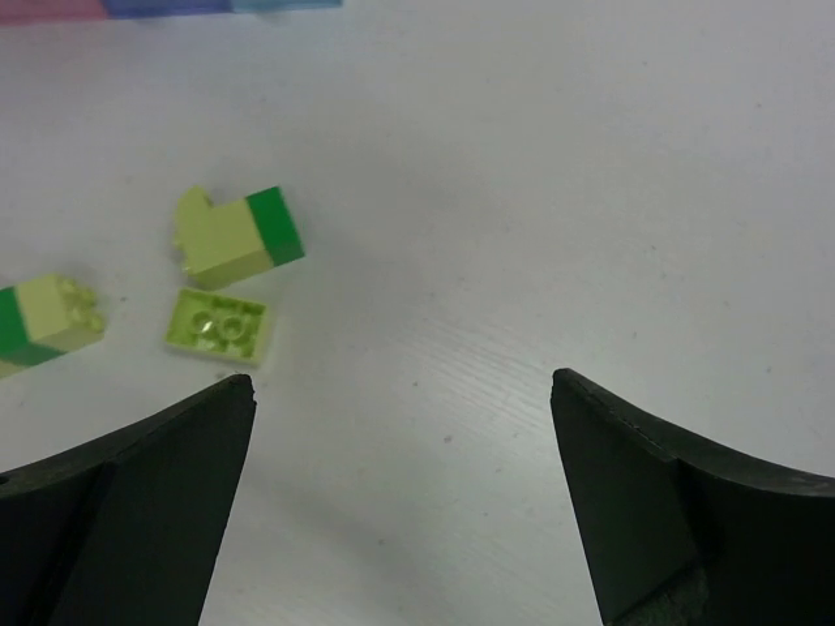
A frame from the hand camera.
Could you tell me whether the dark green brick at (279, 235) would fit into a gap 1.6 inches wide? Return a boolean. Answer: True
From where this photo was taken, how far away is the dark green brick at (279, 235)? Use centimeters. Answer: Roughly 27.1 centimeters from the viewpoint.
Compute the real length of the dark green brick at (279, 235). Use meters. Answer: Around 0.040 meters, longest side.
